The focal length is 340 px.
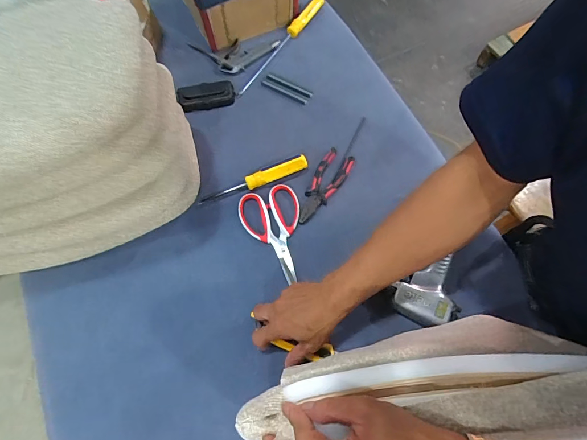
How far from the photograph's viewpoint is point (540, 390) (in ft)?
0.972

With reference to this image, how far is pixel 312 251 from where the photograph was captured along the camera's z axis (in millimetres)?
567

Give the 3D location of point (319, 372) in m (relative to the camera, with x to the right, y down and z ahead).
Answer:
(0.029, 0.168, 0.373)

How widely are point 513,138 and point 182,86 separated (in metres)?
0.589

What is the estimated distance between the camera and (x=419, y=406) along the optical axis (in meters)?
0.299

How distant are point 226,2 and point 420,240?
0.571 m

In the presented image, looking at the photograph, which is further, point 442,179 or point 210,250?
point 210,250

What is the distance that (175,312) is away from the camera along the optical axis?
538 mm

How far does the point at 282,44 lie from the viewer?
70.3cm

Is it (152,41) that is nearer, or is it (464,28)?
(152,41)

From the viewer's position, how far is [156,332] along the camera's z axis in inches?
20.78

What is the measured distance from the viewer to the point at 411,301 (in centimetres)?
49.8

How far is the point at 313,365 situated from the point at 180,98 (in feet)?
1.776

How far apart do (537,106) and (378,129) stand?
1.350 ft

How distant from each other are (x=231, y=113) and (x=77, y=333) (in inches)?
18.17

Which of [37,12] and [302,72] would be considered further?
[302,72]

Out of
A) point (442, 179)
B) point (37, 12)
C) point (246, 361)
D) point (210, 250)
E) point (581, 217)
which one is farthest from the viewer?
point (210, 250)

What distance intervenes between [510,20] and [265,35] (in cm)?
149.3

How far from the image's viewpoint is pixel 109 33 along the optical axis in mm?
361

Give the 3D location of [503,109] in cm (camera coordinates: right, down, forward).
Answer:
(17.0, -8.9, 27.4)

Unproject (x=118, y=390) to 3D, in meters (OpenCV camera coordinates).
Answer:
(-0.259, 0.252, 0.502)

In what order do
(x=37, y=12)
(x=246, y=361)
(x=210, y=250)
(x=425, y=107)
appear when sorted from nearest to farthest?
(x=37, y=12), (x=246, y=361), (x=210, y=250), (x=425, y=107)

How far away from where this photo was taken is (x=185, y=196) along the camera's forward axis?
0.537 m
